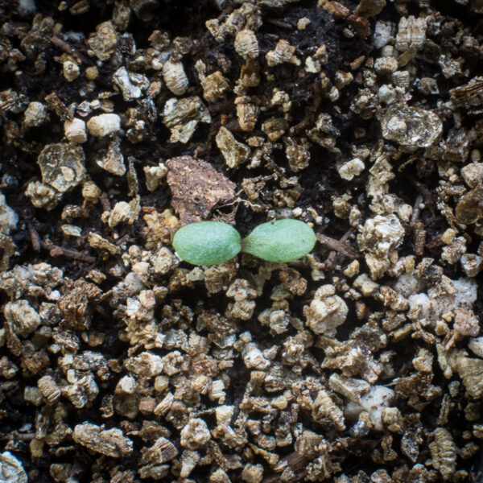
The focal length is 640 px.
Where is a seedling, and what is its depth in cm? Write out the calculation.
Location: (255, 244)
Opposite edges: (173, 244), (315, 239)
Size in the image = sqrt((315 - 173)**2 + (244 - 239)**2) = 142 px
Physical size ~ 1.1 cm
Distance = focal length * physical size / size in the image = 640 * 1.1 / 142 = 5.0 cm
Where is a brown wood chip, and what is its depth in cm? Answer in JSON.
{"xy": [196, 187], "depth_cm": 5.1}
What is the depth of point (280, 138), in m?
0.051
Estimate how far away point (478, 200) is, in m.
0.048
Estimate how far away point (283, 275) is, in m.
0.051
